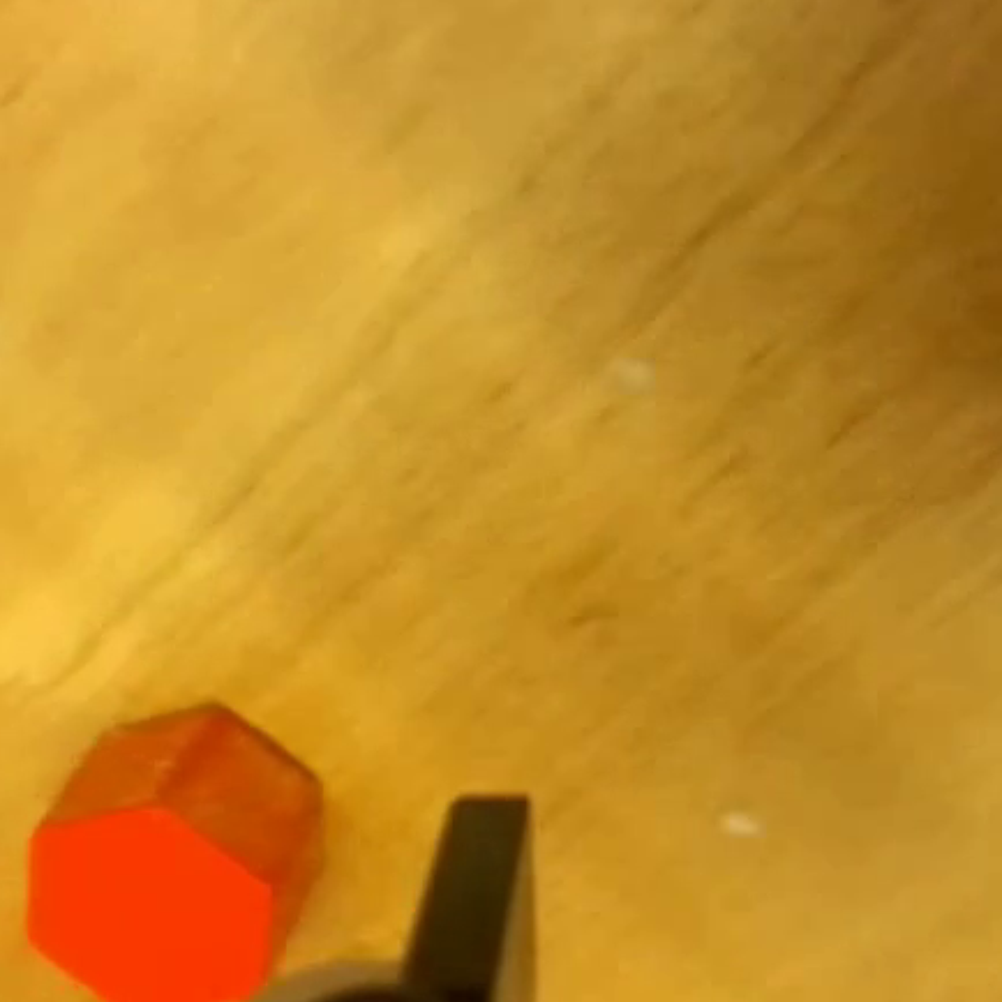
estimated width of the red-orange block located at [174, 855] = 3.7 cm.
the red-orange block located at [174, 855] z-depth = 23.5 cm.
